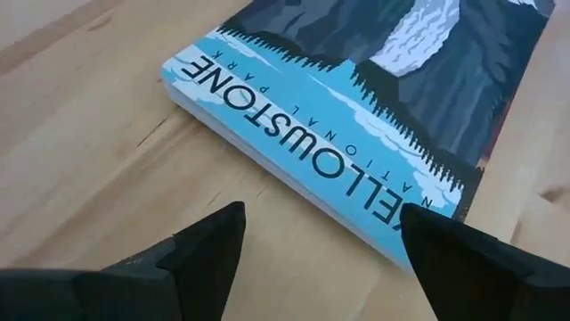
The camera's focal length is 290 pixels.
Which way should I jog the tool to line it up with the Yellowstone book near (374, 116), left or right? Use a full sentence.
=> From the hand's current position, the Yellowstone book near (374, 116) is to the right.
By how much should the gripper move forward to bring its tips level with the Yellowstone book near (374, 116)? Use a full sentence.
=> Along the gripper's pointing direction, the Yellowstone book near (374, 116) lies ahead of the fingertips by 0.054 m.
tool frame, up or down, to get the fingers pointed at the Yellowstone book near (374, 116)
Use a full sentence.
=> To aim directly at the Yellowstone book near (374, 116), the end effector must shift, in its own frame, up.
